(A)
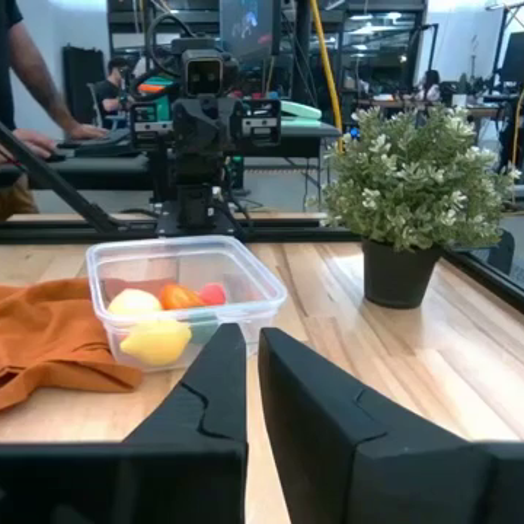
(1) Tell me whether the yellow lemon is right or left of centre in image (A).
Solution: Left
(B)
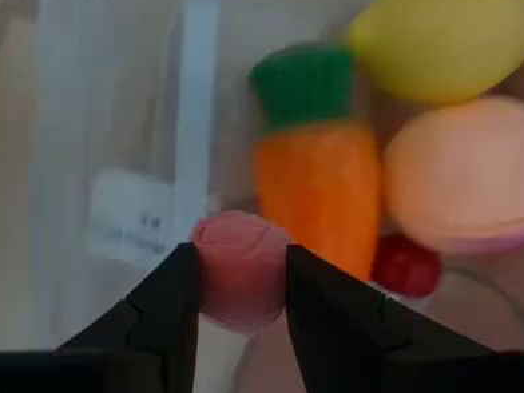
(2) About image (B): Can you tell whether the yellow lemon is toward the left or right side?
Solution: Right
